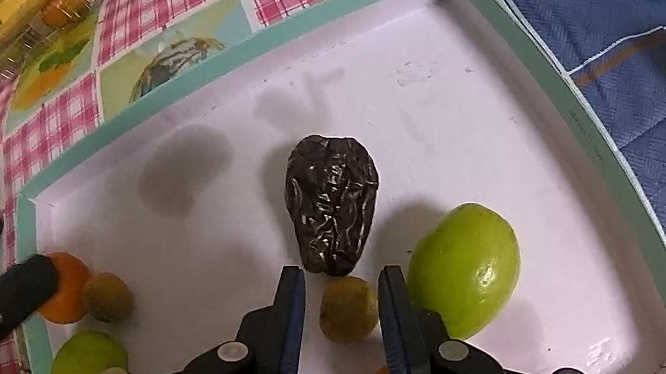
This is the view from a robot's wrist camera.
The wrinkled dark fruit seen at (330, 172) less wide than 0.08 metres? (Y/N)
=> Y.
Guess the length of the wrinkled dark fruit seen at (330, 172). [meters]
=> 0.051 metres.
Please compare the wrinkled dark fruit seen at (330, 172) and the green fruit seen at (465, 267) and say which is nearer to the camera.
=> The green fruit.
